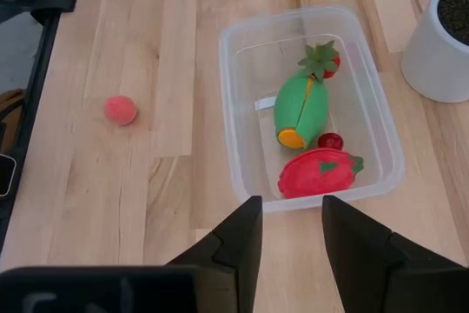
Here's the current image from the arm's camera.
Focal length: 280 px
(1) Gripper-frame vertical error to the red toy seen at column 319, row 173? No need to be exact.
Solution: Move the gripper 4 centimetres down.
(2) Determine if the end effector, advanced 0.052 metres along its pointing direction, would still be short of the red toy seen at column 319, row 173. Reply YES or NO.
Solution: YES.
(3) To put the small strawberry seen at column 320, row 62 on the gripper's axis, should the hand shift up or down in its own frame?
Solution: It's up.
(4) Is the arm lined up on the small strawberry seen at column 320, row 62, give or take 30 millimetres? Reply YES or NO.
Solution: NO.
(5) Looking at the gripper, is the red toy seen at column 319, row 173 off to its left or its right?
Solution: Pretty sure it's right.
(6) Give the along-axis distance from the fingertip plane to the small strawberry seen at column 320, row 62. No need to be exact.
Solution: 18 centimetres.
